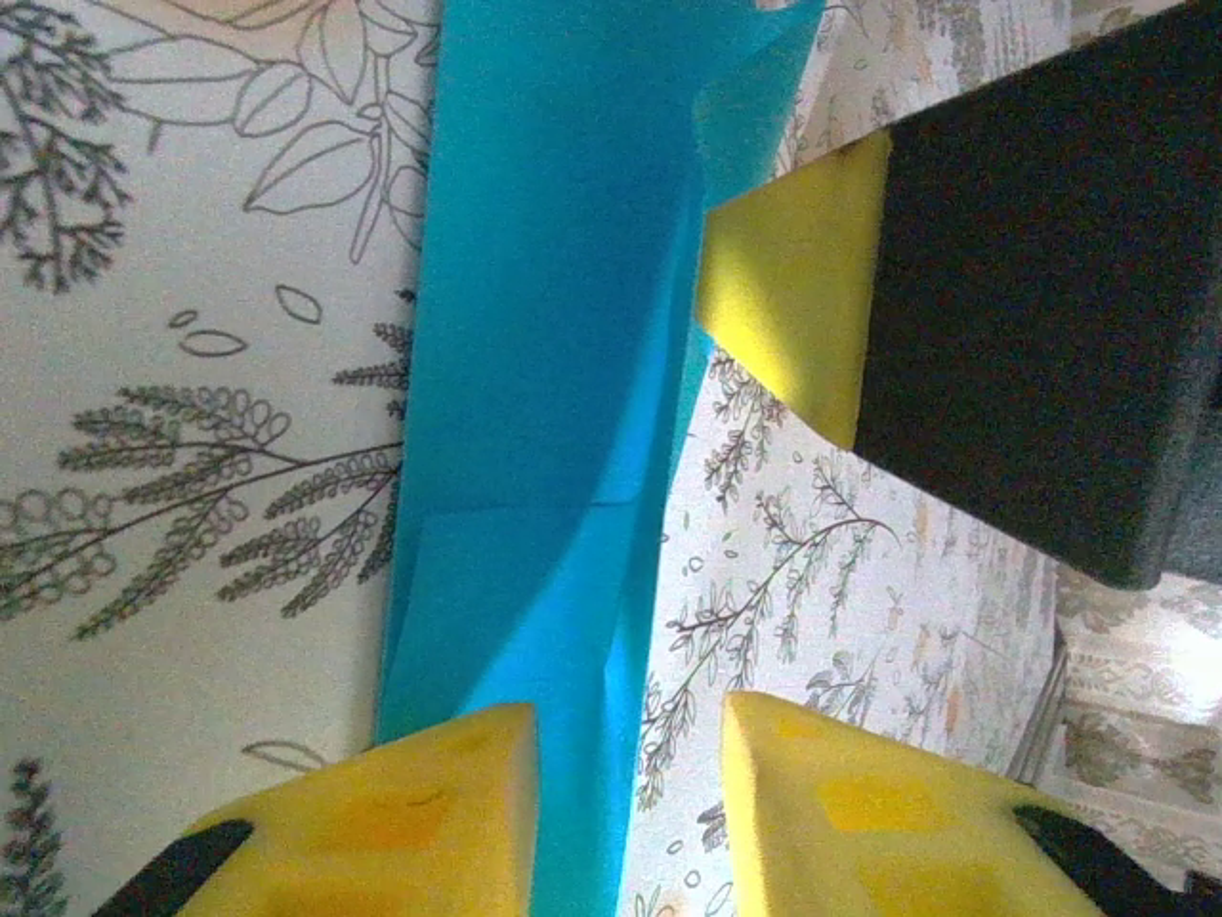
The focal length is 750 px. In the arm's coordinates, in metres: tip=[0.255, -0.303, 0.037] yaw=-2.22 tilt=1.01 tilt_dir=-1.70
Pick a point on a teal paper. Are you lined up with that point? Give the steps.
Teal paper: at (569, 191)
Spot straight below the gripper: (517, 701)
Gap right in the image ≈ 0.007 m
Gap up in the image ≈ 0.073 m
Image right, in the arm's axes = (cos(yaw), sin(yaw)) = (cos(-2.22), sin(-2.22)) = (-0.605, -0.797)
Image up, in the arm's axes = (-sin(yaw), cos(yaw)) = (0.797, -0.605)
Move = gap right × image right + gap up × image up = 0.007 × (-0.605, -0.797) + 0.073 × (0.797, -0.605) = (0.054, -0.050) m
Target = tip + move = (0.255, -0.303) + (0.054, -0.050) = (0.309, -0.353) m
Distance to move = √(0.054² + (-0.050)²) = 0.074 m
Lined up (within 0.02 m)? 0.074 ≥ 0.02, so no
